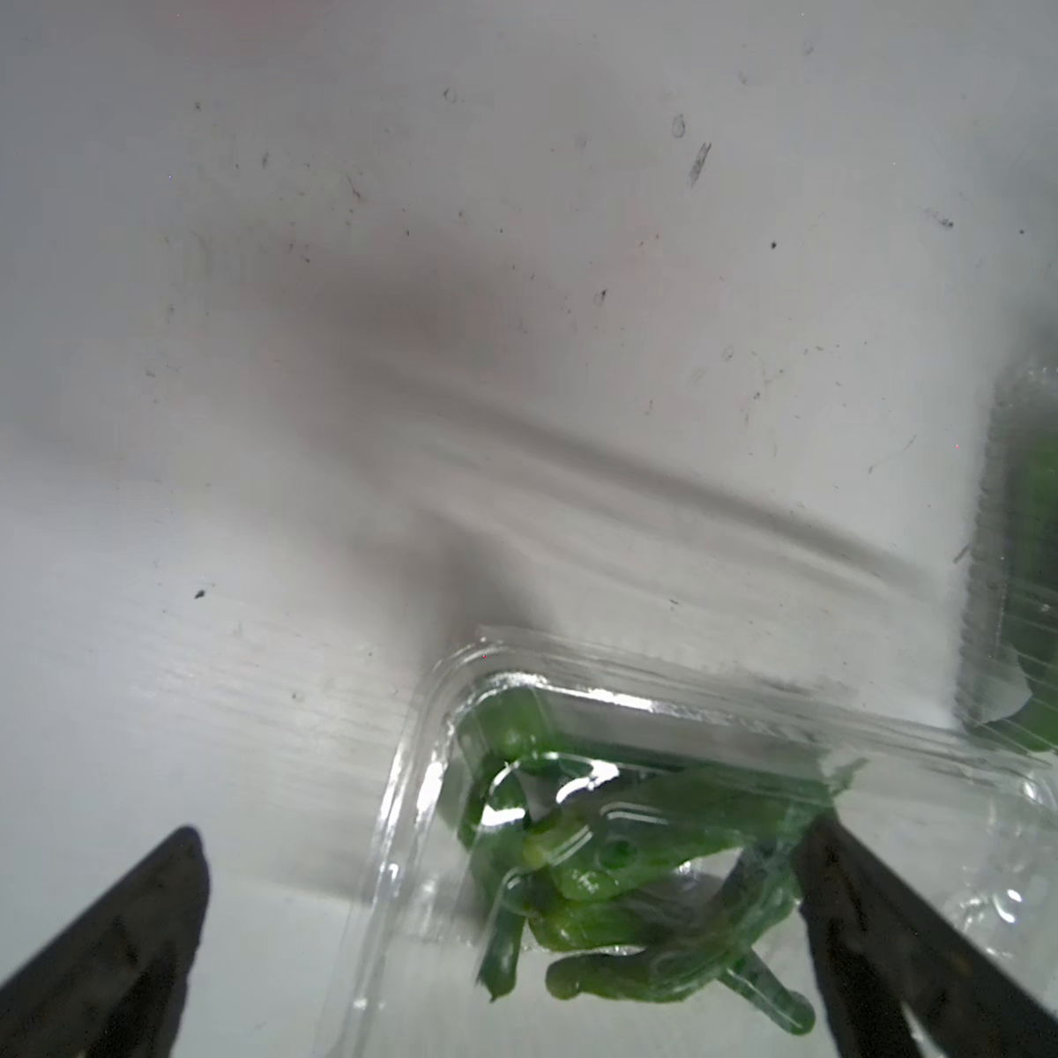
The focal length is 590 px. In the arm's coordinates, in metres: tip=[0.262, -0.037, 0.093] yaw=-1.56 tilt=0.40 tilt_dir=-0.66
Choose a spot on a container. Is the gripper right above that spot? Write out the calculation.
Container: at (931, 780)
Where the gripper would land: (422, 659)
Offset right in the picture ≈ 0.189 m
Offset up in the picture ≈ -0.063 m
Picture right, in the arm's axes = (cos(yaw), sin(yaw)) = (cos(-1.56), sin(-1.56)) = (0.011, -1.000)
Picture up, in the arm's axes = (-sin(yaw), cos(yaw)) = (1.000, 0.011)
Move = offset right × picture right + offset up × picture up = 0.189 × (0.011, -1.000) + (-0.063) × (1.000, 0.011) = (-0.061, -0.190) m
New position = tip + move = (0.262, -0.037) + (-0.061, -0.190) = (0.201, -0.227) m
Length of the move = √((-0.061)² + (-0.190)²) = 0.200 m
Lined up (within 0.02 m)? 0.200 ≥ 0.02, so no
